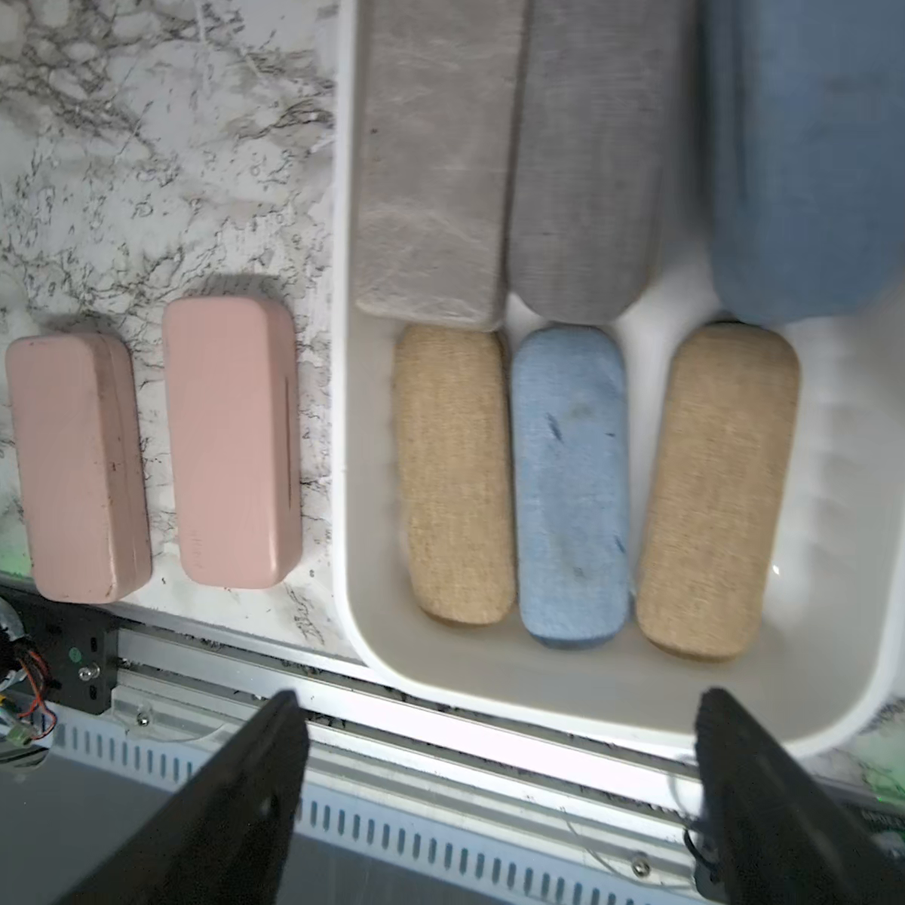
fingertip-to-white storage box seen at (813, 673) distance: 0.214 m.
